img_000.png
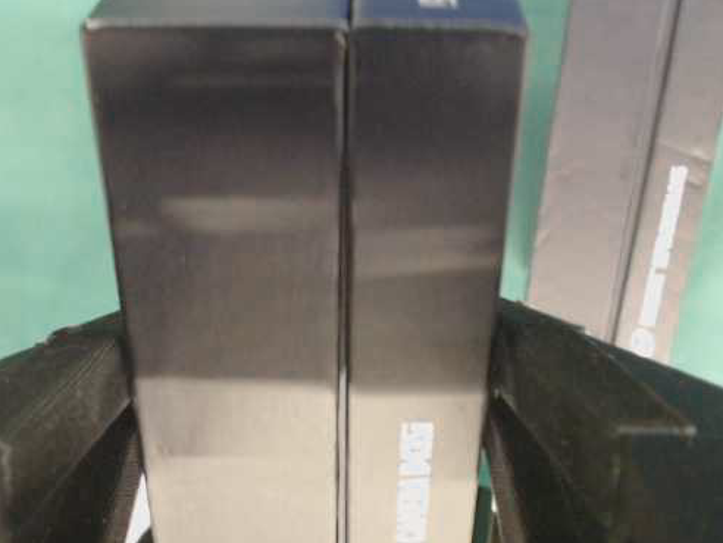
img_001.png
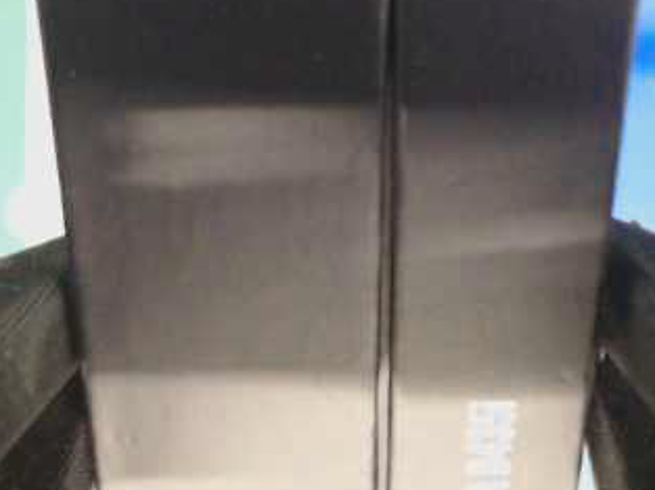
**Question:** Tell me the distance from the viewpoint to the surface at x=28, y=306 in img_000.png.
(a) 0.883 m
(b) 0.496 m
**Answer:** (b) 0.496 m

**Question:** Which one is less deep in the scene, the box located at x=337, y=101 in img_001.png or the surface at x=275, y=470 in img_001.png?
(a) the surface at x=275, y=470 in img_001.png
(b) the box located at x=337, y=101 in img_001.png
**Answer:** (b) the box located at x=337, y=101 in img_001.png

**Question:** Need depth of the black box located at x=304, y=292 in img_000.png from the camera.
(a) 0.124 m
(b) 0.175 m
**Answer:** (a) 0.124 m

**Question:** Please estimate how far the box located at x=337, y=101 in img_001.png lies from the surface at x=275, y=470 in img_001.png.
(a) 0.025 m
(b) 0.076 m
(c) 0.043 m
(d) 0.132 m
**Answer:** (c) 0.043 m

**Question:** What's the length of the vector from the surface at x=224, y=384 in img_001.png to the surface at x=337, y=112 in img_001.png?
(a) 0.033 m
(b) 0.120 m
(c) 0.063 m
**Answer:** (a) 0.033 m

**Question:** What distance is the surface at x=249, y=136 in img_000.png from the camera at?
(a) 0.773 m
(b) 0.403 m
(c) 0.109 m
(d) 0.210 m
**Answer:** (c) 0.109 m

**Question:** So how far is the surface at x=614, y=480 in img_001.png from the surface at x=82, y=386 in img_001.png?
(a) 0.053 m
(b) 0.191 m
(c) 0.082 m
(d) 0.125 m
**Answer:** (a) 0.053 m

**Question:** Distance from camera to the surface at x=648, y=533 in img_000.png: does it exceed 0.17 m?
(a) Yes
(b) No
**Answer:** (b) No

